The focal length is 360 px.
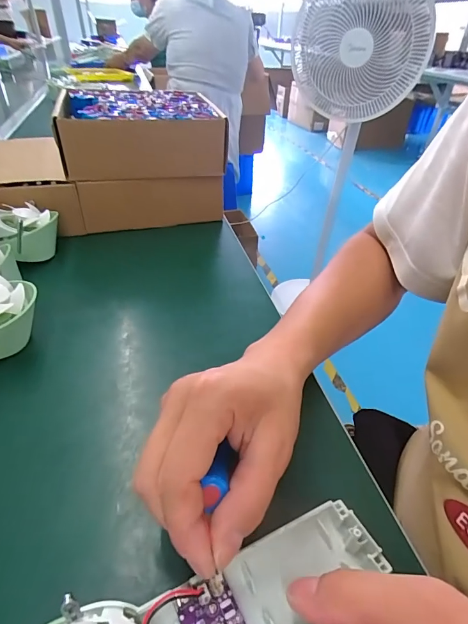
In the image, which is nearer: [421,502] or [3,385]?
[421,502]

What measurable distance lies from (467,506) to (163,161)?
0.454 meters

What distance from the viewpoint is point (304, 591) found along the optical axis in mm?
160

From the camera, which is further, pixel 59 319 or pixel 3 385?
pixel 59 319

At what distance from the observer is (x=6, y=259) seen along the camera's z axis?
0.359 meters

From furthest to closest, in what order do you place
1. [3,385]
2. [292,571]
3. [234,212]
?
[234,212] > [3,385] > [292,571]

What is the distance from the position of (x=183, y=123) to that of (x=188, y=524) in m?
0.432

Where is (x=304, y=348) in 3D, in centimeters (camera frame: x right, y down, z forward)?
(4.8, 2.5, 25.1)

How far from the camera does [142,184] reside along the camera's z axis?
47.3 centimetres

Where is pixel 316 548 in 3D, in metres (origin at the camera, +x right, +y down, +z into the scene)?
(0.045, 0.130, 0.199)

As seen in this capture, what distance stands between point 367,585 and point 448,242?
23.8 cm

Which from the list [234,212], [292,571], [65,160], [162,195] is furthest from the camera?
[234,212]

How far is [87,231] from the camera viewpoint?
491 millimetres

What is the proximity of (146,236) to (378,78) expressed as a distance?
84.4cm

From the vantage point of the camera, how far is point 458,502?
23.0 cm

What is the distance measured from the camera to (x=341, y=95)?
0.994 m

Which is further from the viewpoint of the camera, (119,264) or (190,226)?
(190,226)

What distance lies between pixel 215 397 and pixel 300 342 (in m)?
0.099

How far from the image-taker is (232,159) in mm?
1753

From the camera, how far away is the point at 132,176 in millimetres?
462

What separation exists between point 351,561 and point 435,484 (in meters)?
0.092

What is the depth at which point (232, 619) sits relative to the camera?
0.519ft

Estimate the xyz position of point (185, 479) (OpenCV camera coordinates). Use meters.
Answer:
(-0.021, 0.074, 0.161)
